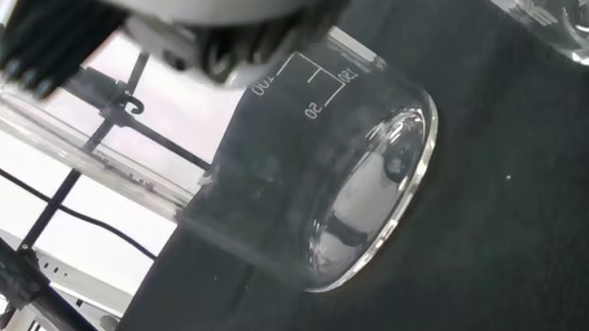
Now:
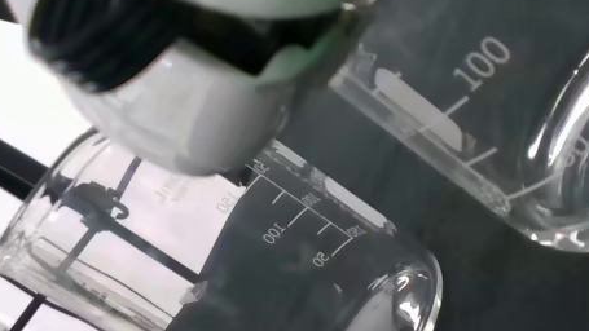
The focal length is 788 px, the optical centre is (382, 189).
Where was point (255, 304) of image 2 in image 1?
[246, 150]
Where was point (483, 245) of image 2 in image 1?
[478, 78]
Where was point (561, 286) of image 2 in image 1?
[555, 97]
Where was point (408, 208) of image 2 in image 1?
[406, 63]
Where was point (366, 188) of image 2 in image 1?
hidden
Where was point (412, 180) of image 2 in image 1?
[410, 36]
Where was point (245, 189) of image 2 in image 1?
hidden
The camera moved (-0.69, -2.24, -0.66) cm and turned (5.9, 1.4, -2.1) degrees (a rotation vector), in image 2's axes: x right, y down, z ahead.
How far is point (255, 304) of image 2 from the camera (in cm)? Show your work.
Match in image 1: (246, 150)
Lens distortion: small
With the camera's turn undone = (246, 150) rotated by (-5.9, -1.4, 2.1) degrees = (226, 226)
Disparity in y = 226 - 304 = -78 px
Pixels from centre = 226 - 189 = 37 px
Depth = (focal length · move down - pixels from centre · move ahead) / disparity = (788 · (-2.24) - 37 · (-0.66)) / (-78) = (-1765.12 - (-24.42)) / (-78) = -1740.7 / (-78) = 22.3 cm
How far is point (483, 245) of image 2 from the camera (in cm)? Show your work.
Match in image 1: (478, 78)
Lens distortion: small
With the camera's turn undone = (478, 78) rotated by (-5.9, -1.4, 2.1) degrees = (460, 163)
Disparity in y = 163 - 245 = -82 px
Pixels from centre = 163 - 189 = -26 px
Depth = (focal length · move down - pixels from centre · move ahead) / disparity = (788 · (-2.24) - (-26) · (-0.66)) / (-82) = (-1765.12 - 17.16) / (-82) = -1782.28 / (-82) = 21.7 cm
